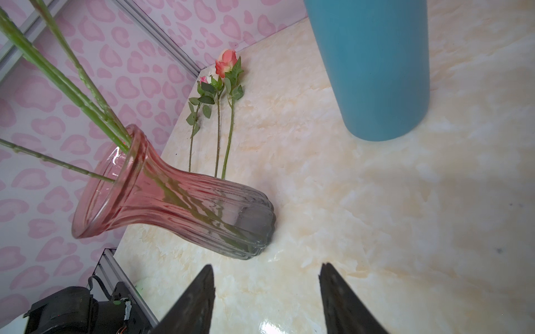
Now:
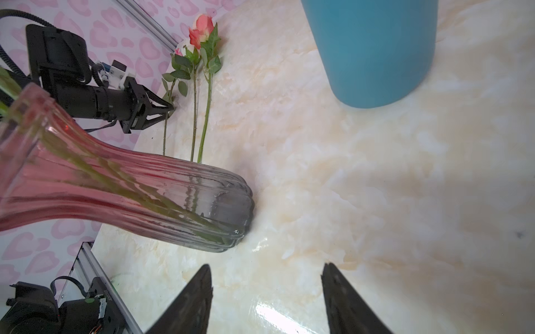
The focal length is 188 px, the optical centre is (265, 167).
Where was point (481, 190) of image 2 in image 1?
[469, 214]
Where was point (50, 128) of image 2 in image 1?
[146, 156]
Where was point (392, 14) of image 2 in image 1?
[393, 80]
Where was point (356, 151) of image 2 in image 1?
[365, 177]
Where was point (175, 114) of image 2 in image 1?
[198, 134]
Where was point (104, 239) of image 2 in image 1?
[126, 246]
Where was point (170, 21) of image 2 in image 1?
[196, 50]
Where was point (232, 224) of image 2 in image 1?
[258, 234]
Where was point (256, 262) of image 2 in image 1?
[277, 269]
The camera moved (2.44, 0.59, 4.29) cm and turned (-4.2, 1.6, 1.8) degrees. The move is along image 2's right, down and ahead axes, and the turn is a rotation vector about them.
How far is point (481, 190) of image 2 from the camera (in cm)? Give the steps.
In image 1: (469, 214)
Lens distortion: small
Without the rotation = (469, 214) rotated by (4.2, -1.6, -1.8) degrees = (456, 192)
Disparity in x = 456 - 481 = -25 px
Pixels from centre = 456 - 265 = 191 px
Depth = (focal length · move right - pixels from centre · move ahead) / disparity = (188 · 2.44 - 191 · 4.29) / (-25) = (458.72 - 819.39) / (-25) = -360.67 / (-25) = 14.4 cm
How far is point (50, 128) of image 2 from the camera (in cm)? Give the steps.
In image 1: (146, 156)
Lens distortion: small
Without the rotation = (146, 156) rotated by (4.2, -1.6, -1.8) degrees = (137, 146)
Disparity in x = 137 - 50 = 87 px
Pixels from centre = 137 - 265 = -128 px
Depth = (focal length · move right - pixels from centre · move ahead) / disparity = (188 · 2.44 - (-128) · 4.29) / 87 = (458.72 - (-549.12)) / 87 = 1007.84 / 87 = 11.6 cm
